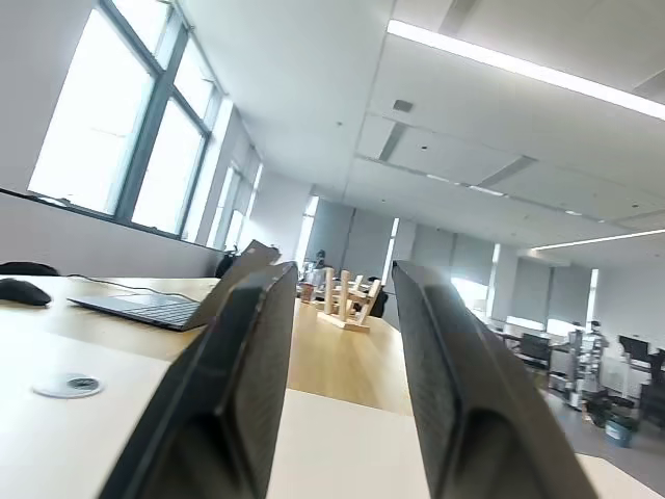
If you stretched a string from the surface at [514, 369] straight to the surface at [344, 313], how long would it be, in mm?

Approx. 1130 millimetres.

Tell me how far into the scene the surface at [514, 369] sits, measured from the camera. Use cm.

Approx. 6.1 centimetres.

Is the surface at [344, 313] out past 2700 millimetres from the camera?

No.

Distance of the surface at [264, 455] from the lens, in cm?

Approx. 6.8 centimetres.

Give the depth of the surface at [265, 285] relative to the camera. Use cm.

Approx. 7.3 centimetres.

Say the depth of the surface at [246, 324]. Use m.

Approx. 0.064 metres.

